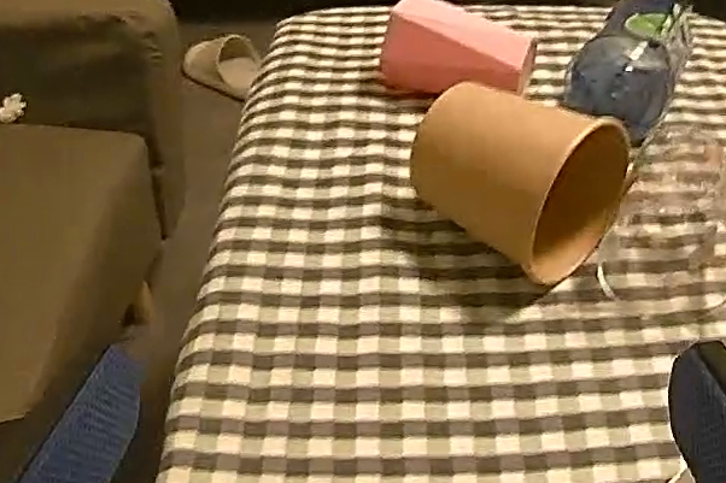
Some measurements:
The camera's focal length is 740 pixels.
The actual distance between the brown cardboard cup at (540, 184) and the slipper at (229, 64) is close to 125.2 cm.
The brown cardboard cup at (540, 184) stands 8.4 cm high.
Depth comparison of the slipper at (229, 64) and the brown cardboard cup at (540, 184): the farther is the slipper.
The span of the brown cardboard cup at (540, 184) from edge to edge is 7.5 cm.
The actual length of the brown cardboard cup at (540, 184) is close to 11.8 cm.
